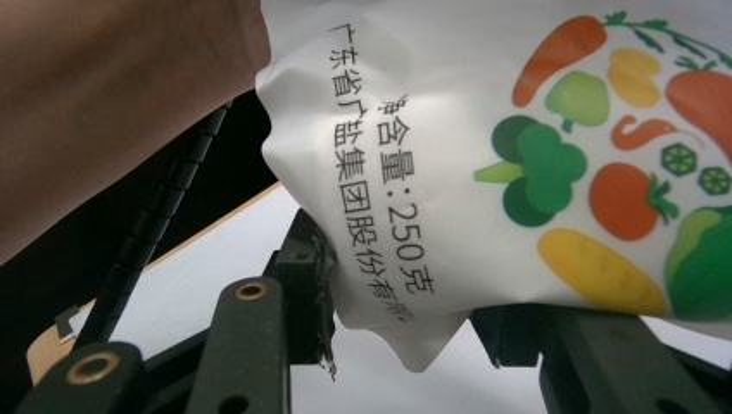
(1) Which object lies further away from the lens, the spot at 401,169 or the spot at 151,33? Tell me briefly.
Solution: The spot at 151,33 is more distant.
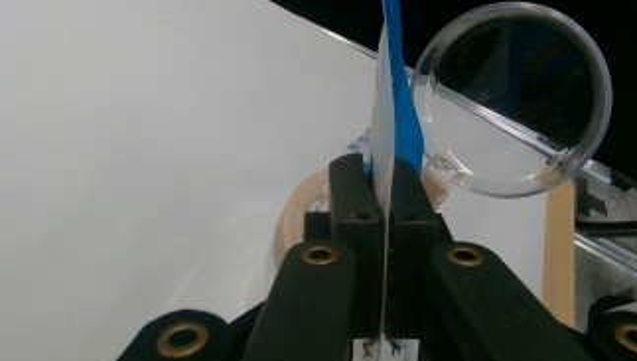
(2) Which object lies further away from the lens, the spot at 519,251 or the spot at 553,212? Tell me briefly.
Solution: The spot at 553,212 is more distant.
